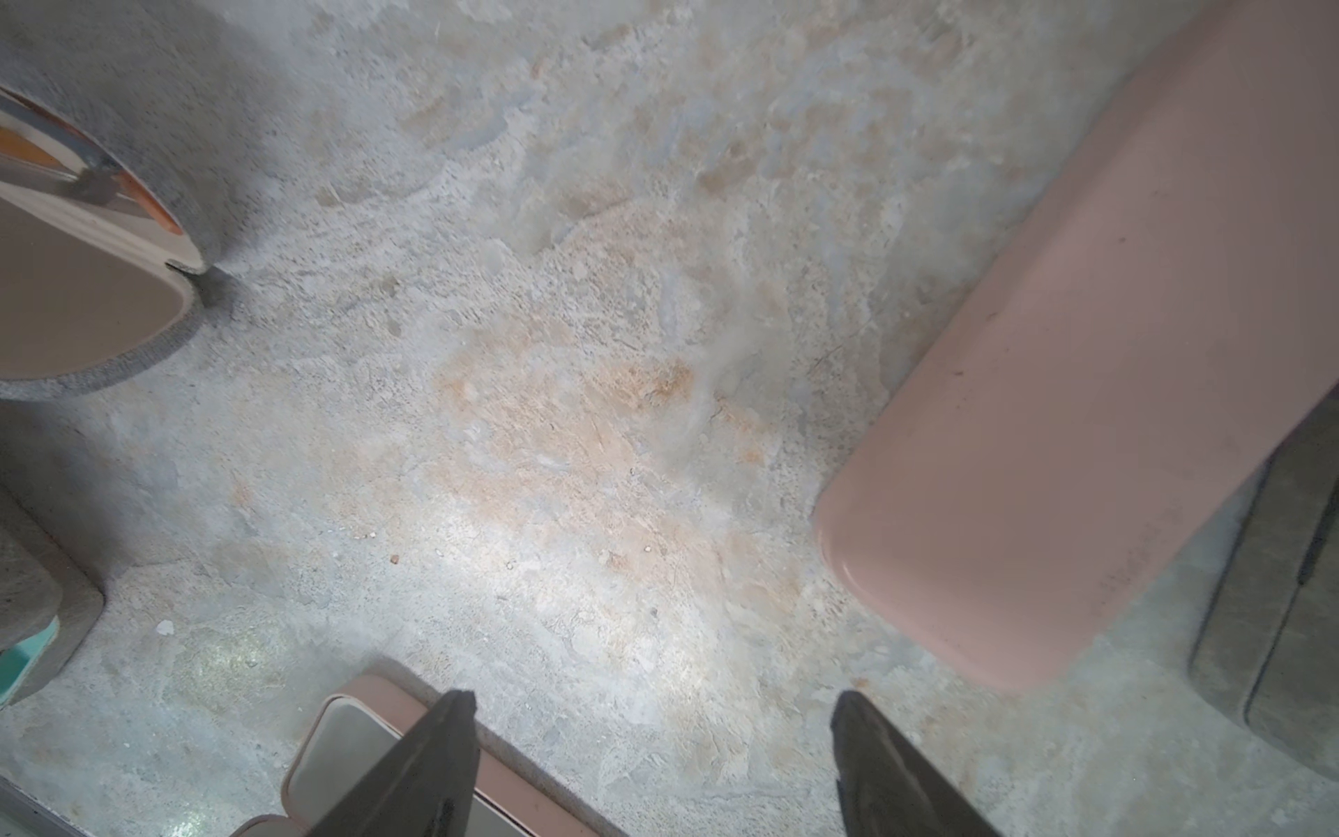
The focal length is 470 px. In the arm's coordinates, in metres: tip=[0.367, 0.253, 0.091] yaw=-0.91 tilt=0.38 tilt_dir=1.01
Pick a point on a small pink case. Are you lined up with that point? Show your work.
Small pink case: pixel (349, 745)
Where the gripper would land: (682, 565)
Error right in the picture ≈ -0.132 m
Error up in the picture ≈ -0.074 m
Picture right, in the arm's axes = (cos(yaw), sin(yaw)) = (cos(-0.91), sin(-0.91)) = (0.614, -0.790)
Picture up, in the arm's axes = (-sin(yaw), cos(yaw)) = (0.790, 0.614)
Move = error right × picture right + error up × picture up = -0.132 × (0.614, -0.790) + (-0.074) × (0.790, 0.614) = (-0.140, 0.059) m
Target = tip + move = (0.367, 0.253) + (-0.140, 0.059) = (0.227, 0.312) m
Length of the move = √((-0.140)² + 0.059²) = 0.152 m
Lined up (within 0.02 m)? 0.152 ≥ 0.02, so no
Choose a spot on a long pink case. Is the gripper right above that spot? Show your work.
Long pink case: pixel (1072, 405)
Where the gripper would land: (682, 565)
Error right in the picture ≈ 0.098 m
Error up in the picture ≈ 0.057 m
Picture right, in the arm's axes = (cos(yaw), sin(yaw)) = (cos(-0.91), sin(-0.91)) = (0.614, -0.790)
Picture up, in the arm's axes = (-sin(yaw), cos(yaw)) = (0.790, 0.614)
Move = error right × picture right + error up × picture up = 0.098 × (0.614, -0.790) + 0.057 × (0.790, 0.614) = (0.105, -0.042) m
Target = tip + move = (0.367, 0.253) + (0.105, -0.042) = (0.472, 0.211) m
Length of the move = √(0.105² + (-0.042)²) = 0.113 m
Lined up (within 0.02 m)? 0.113 ≥ 0.02, so no
